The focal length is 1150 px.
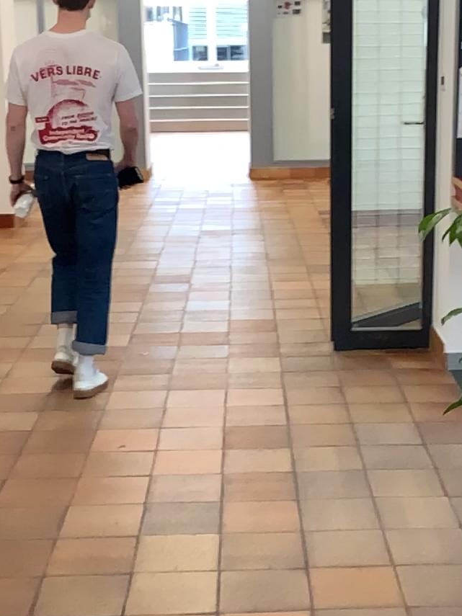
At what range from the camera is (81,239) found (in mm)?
4847

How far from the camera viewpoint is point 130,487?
12.9 ft

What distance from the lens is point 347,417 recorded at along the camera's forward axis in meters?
4.53

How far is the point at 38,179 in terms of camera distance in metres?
4.85

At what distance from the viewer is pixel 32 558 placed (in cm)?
344

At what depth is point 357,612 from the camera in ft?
10.0
